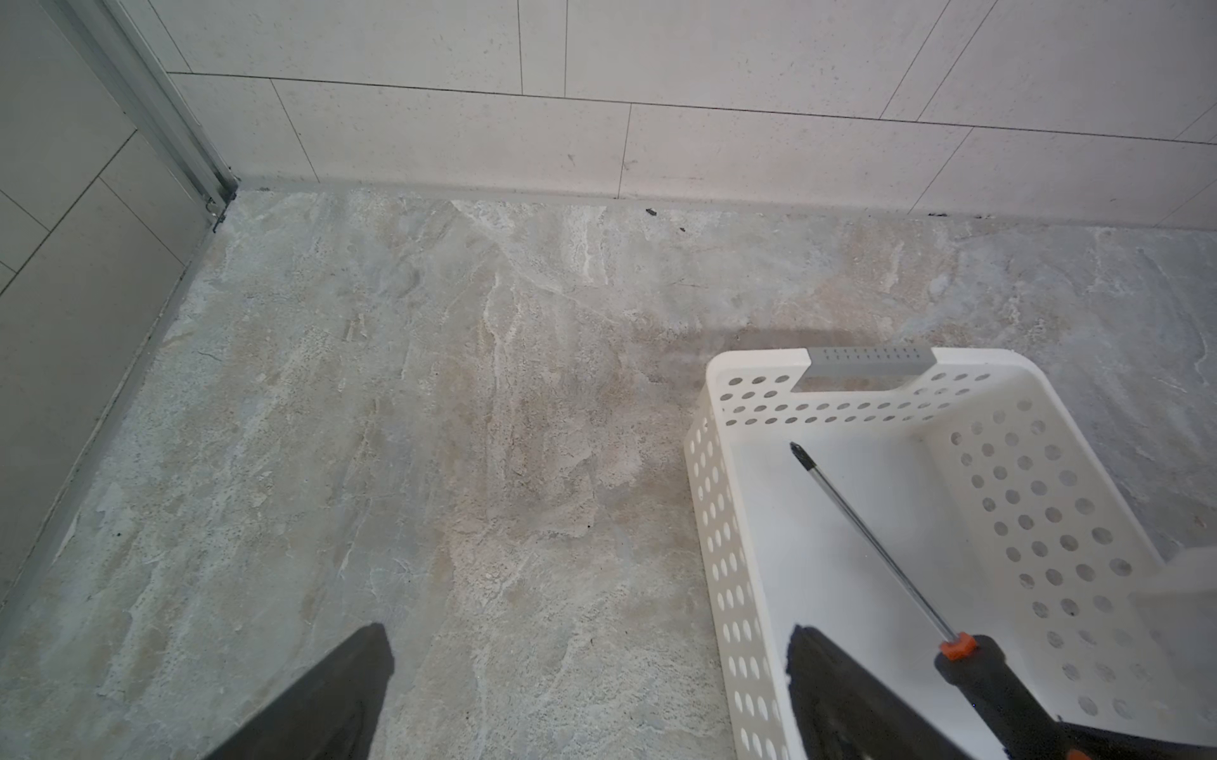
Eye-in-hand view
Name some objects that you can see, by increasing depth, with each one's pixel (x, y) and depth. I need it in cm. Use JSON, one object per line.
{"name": "black screwdriver", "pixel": [976, 665], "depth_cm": 20.8}
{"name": "white plastic basket", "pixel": [968, 467], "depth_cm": 28.8}

